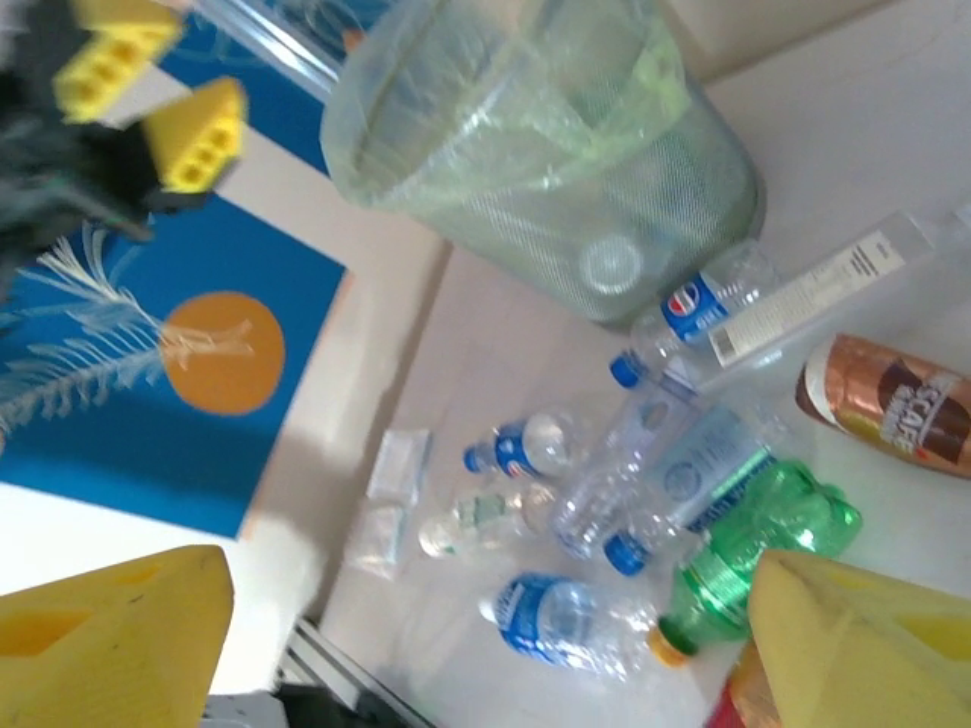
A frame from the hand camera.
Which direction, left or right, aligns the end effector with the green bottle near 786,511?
right

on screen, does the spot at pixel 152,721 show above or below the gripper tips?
below

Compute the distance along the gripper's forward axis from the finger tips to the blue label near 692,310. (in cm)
36.7 cm

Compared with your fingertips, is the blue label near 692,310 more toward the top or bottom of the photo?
top

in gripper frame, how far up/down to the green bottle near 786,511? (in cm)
16.3 cm down

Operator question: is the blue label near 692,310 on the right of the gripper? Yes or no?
yes

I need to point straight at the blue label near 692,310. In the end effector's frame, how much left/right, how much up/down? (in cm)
15.9 cm right, then 9.9 cm down

